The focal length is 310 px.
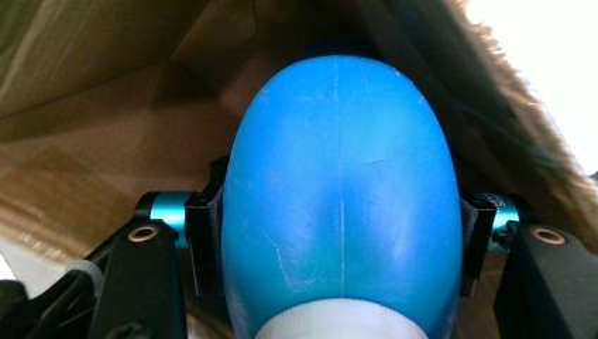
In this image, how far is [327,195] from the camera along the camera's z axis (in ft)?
0.211

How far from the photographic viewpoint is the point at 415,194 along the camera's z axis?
0.216 ft

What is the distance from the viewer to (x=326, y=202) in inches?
2.52

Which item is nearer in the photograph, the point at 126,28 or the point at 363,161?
the point at 363,161

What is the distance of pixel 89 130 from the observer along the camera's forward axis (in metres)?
0.101

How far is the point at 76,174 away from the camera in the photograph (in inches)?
3.39

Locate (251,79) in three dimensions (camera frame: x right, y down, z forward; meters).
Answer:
(-0.033, -0.062, 0.212)

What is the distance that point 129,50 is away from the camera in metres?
0.126

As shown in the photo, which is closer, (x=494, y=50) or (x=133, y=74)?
(x=494, y=50)

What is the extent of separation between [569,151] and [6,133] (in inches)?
5.09

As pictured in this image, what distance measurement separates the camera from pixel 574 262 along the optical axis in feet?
0.201

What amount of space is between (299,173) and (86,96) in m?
0.093

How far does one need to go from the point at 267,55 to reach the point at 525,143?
6.78 inches

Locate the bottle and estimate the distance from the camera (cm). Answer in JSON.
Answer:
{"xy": [339, 184], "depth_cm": 6.5}

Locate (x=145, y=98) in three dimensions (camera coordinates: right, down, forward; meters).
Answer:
(-0.072, -0.033, 0.142)

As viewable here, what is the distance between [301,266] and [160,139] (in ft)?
0.313

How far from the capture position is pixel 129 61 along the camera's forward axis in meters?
0.134

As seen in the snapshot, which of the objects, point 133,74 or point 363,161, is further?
point 133,74
